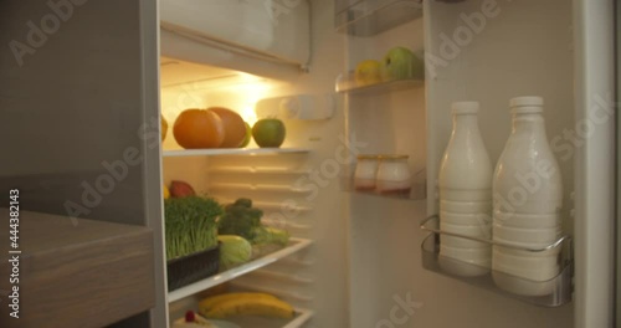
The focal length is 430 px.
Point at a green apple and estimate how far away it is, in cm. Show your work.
Position in the image: (401, 65)
Opposite edges: (381, 65), (424, 65)
Size in pixels = 424 − 381 = 43 px
Physical size ≈ 7.6 cm
Distance = focal length × physical size / size in pixels = 430 × 7.6 / 43 = 76.0 cm
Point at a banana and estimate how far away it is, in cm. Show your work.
Position in the image: (251, 308)
Opposite edges: (204, 313), (292, 307)
Size in pixels = √((292 − 204)² + (313 − 307)²) = 88 px
Physical size ≈ 20.8 cm
Distance = focal length × physical size / size in pixels = 430 × 20.8 / 88 = 101.6 cm
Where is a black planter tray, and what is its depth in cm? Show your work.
Position in the image: (193, 267)
Opposite edges: (168, 280), (219, 255)
Size in pixels = √((219 − 168)² + (280 − 255)²) = 57 px
Physical size ≈ 10.1 cm
Distance = focal length × physical size / size in pixels = 430 × 10.1 / 57 = 76.2 cm
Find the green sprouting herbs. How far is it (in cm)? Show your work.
Position in the image: (190, 225)
Opposite edges: (172, 259), (205, 196)
Size in pixels = √((205 − 172)² + (259 − 196)²) = 71 px
Physical size ≈ 12.6 cm
Distance = focal length × physical size / size in pixels = 430 × 12.6 / 71 = 76.3 cm
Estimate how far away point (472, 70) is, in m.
0.731
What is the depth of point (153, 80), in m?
0.436
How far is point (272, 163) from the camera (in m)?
1.084
